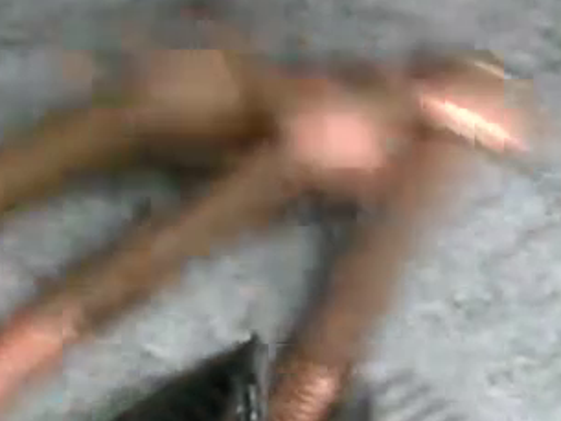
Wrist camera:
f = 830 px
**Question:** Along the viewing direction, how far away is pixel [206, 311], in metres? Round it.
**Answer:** That's 0.12 m.

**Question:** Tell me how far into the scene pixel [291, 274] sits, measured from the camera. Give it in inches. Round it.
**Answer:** I'd estimate 5 in.

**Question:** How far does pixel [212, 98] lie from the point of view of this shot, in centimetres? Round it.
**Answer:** Depth: 10 cm.

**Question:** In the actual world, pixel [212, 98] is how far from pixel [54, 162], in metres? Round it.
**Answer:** Looks like 0.02 m.

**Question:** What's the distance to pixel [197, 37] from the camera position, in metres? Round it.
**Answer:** 0.10 m.

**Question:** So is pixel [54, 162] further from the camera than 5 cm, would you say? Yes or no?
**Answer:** yes

